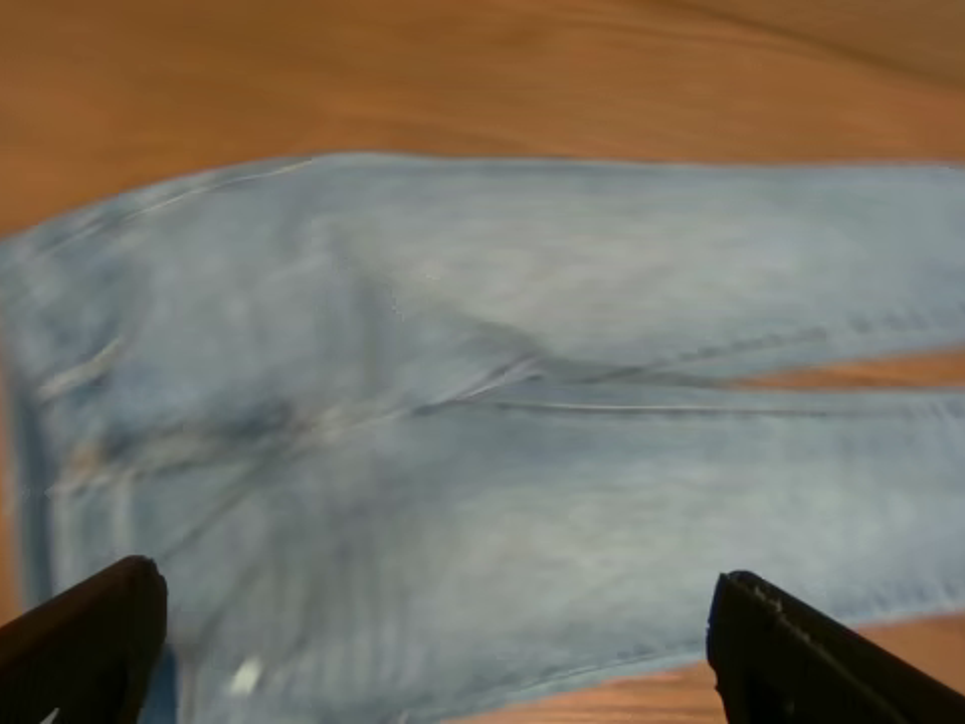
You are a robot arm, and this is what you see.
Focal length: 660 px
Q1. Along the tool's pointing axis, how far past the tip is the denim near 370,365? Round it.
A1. Close to 15 in.

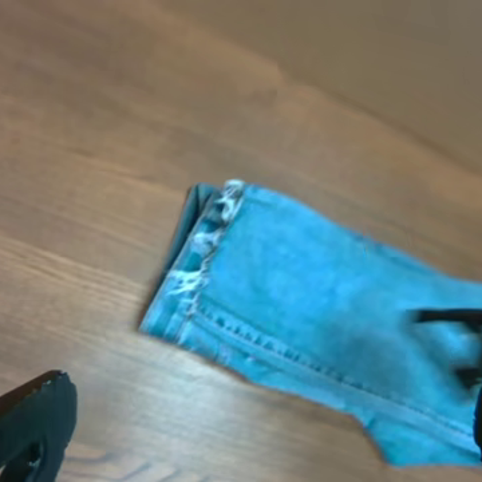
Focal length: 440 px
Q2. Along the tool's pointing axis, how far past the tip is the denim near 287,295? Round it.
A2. Close to 13 in.

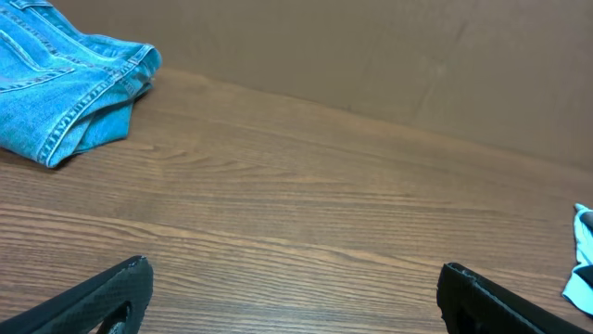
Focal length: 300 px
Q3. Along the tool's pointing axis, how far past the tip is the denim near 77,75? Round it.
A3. Close to 11 in.

